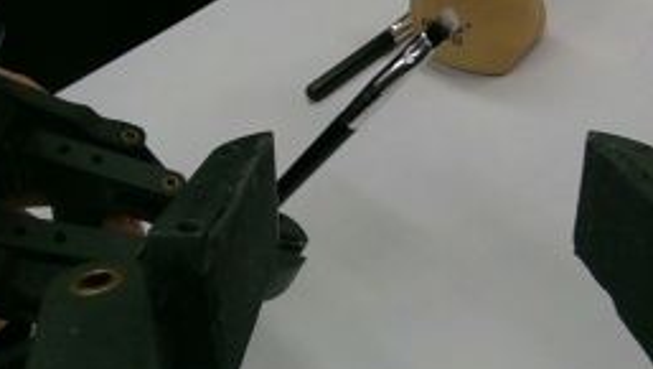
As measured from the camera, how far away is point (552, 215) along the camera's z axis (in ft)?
0.825

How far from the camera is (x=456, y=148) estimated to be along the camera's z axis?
0.980ft

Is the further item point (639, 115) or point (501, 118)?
point (501, 118)

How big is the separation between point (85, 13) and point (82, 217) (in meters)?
0.994

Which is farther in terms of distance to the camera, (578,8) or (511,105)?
(578,8)

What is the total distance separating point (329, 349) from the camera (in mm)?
245

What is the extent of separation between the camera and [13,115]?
0.582 ft

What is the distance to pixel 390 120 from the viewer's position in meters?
0.331

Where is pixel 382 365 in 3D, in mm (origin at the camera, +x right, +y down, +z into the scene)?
(24, 74, 233)

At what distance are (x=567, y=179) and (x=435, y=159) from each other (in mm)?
70

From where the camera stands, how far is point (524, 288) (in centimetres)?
23.2

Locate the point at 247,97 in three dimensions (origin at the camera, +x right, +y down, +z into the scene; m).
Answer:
(-0.055, -0.062, 0.396)

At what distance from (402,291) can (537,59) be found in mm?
174

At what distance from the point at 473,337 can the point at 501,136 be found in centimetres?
11.7

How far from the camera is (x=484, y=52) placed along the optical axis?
0.314 meters

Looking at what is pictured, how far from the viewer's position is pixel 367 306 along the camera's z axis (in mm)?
252

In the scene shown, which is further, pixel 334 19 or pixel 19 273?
pixel 334 19

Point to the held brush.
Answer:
(364,110)
